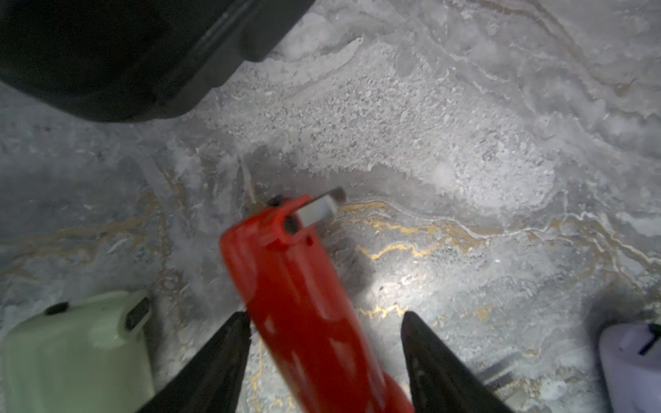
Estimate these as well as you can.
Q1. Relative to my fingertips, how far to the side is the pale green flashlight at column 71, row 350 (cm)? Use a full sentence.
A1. For the fingers to line up with the pale green flashlight at column 71, row 350, the hand should shift 8.5 centimetres to the left.

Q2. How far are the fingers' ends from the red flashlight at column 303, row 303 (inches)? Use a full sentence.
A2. The straight-line distance between the gripper tips and the red flashlight at column 303, row 303 is 1.0 inches.

